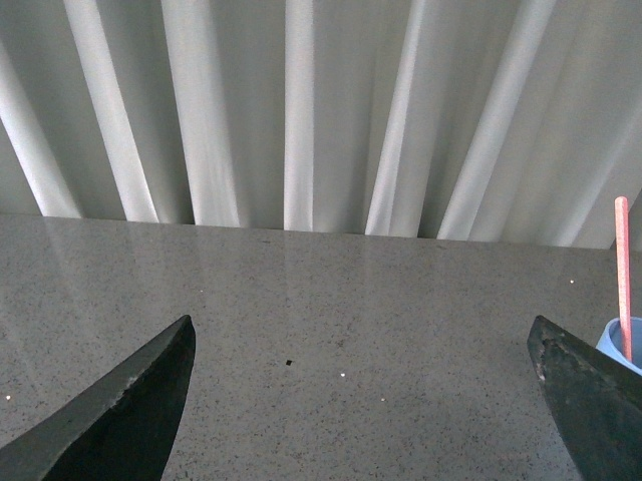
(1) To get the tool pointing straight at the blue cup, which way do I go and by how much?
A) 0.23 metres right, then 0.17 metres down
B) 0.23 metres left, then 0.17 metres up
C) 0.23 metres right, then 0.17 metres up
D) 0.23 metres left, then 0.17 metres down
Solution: A
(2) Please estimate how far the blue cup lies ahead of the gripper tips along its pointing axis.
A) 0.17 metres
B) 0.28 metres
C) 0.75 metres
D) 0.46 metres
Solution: A
